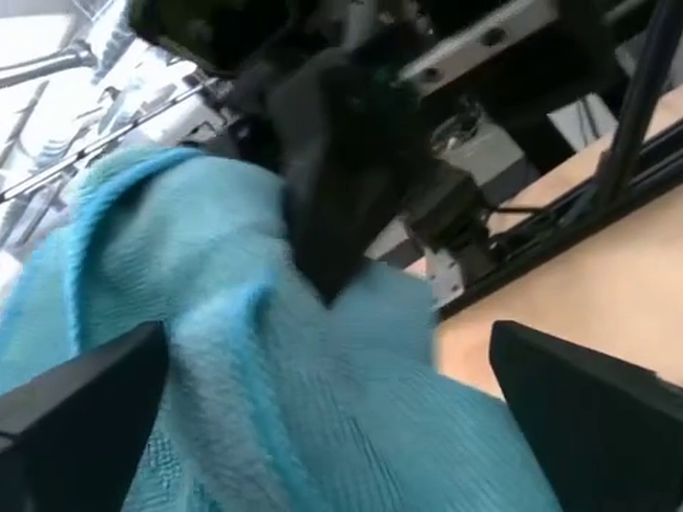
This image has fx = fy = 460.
> Please compute the straight-line distance between the spot at <554, 416> and the spot at <503, 94>. [inches] Just the number.
4.2
> Give me the depth of the spot at <503, 94>. [inches] Just the number.
6.1
> At what distance from the camera does the spot at <315, 87> appear? [inches] Just the number.
5.6
> How much farther away does the spot at <303, 209> sit than the spot at <554, 416>? [inches] Just the number.
1.8
